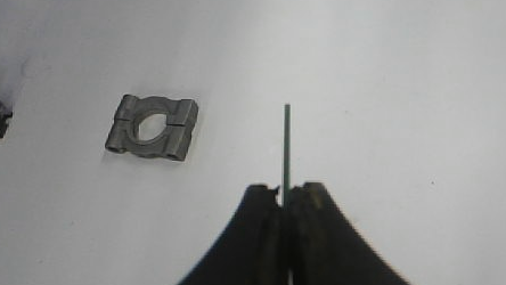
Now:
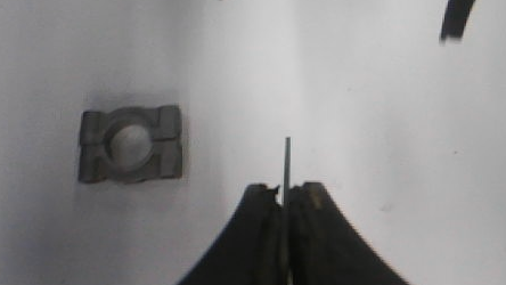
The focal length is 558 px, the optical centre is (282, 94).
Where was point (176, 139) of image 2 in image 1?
[185, 126]
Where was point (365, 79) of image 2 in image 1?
[360, 103]
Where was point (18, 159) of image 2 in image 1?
[70, 125]
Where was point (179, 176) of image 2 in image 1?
[182, 157]
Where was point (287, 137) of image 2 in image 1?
[278, 140]
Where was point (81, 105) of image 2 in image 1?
[125, 90]
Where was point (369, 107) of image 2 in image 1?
[357, 127]
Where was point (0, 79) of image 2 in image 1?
[77, 65]
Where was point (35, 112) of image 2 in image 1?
[93, 93]
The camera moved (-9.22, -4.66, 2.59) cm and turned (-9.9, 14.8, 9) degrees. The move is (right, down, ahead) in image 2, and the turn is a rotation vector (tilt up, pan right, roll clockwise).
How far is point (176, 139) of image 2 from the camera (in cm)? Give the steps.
Match in image 1: (185, 126)
Lens distortion: small
Without the rotation = (185, 126) rotated by (9.9, -14.8, -9) degrees = (25, 56)
Shift in x = 25 - 176 = -151 px
Pixels from centre = 25 - 282 = -257 px
Depth = (focal length * move right - pixels from centre * move ahead) / shift = (558 * (-9.22) - (-257) * 2.59) / (-151) = (-5144.76 - (-665.63)) / (-151) = -4479.13 / (-151) = 29.7 cm
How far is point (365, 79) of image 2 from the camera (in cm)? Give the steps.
Match in image 1: (360, 103)
Lens distortion: small
Without the rotation = (360, 103) rotated by (9.9, -14.8, -9) degrees = (208, 5)
Shift in x = 208 - 365 = -157 px
Pixels from centre = 208 - 282 = -74 px
Depth = (focal length * move right - pixels from centre * move ahead) / shift = (558 * (-9.22) - (-74) * 2.59) / (-157) = (-5144.76 - (-191.66)) / (-157) = -4953.1 / (-157) = 31.5 cm
